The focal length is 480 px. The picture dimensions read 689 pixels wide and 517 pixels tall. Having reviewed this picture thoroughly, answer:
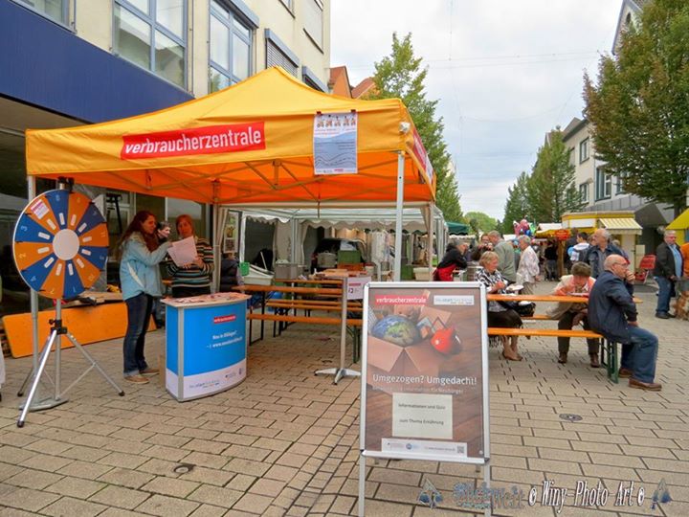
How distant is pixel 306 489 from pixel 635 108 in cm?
1658

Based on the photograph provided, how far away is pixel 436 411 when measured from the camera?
2834mm

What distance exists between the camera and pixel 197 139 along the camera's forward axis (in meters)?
4.16

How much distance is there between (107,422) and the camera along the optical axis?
13.5 feet

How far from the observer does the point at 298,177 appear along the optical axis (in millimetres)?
6980

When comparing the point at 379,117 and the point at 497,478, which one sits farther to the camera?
the point at 379,117

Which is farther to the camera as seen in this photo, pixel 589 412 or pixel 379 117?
pixel 589 412

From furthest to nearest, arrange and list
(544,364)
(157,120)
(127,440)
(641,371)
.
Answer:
(544,364) > (641,371) > (157,120) > (127,440)

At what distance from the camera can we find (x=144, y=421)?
4133 mm

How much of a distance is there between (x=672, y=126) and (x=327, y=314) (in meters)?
12.5

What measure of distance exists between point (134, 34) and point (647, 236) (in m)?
25.6

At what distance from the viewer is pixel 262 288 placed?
716 cm

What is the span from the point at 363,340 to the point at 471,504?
3.75 ft

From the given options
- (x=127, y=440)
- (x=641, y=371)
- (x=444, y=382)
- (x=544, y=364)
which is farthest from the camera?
(x=544, y=364)

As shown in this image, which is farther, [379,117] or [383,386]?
[379,117]

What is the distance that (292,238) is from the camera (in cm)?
1425

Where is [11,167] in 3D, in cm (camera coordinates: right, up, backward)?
(-503, 138, -718)

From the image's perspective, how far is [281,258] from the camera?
15445 mm

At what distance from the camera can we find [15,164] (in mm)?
7293

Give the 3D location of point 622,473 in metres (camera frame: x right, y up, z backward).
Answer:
(1.88, -1.46, -3.23)

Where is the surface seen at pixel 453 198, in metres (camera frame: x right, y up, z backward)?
(10.23, 5.63, -44.88)

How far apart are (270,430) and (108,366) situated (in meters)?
3.00

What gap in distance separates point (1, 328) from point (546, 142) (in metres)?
46.5
